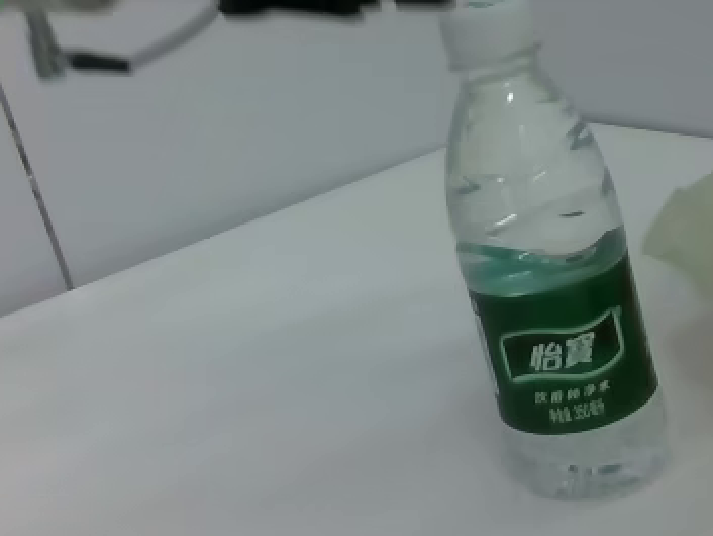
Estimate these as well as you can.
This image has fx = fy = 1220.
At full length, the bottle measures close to 18 cm.
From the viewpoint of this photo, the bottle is 40 cm away.
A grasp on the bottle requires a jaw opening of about 6 cm.
